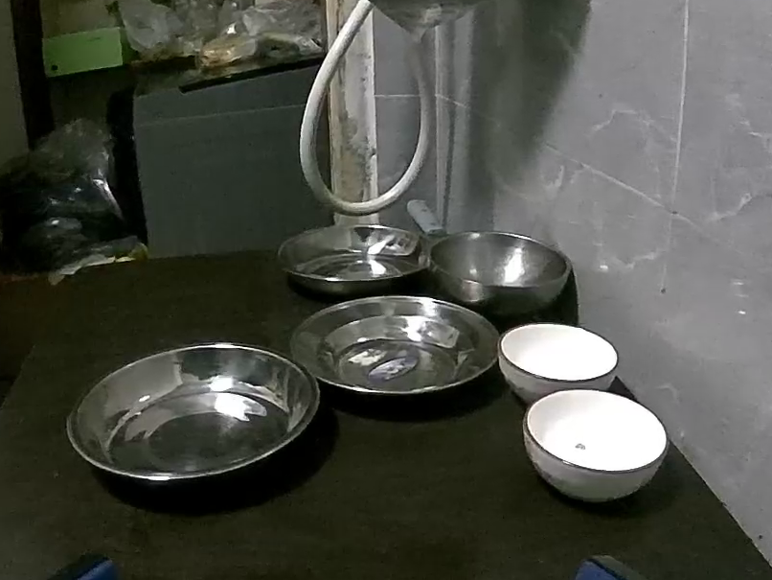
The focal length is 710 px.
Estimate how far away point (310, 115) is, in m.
0.841
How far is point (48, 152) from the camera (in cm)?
186.7
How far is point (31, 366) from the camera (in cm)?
57.5
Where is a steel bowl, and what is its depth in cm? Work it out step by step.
Pixel: (181, 414)
Endpoints: (71, 440), (315, 384)
Apparent size = √((315 - 71)² + (440 - 384)²) = 250 px
True size ≈ 16.4 cm
Depth = focal length × true size / apparent size = 710 × 16.4 / 250 = 46.6 cm
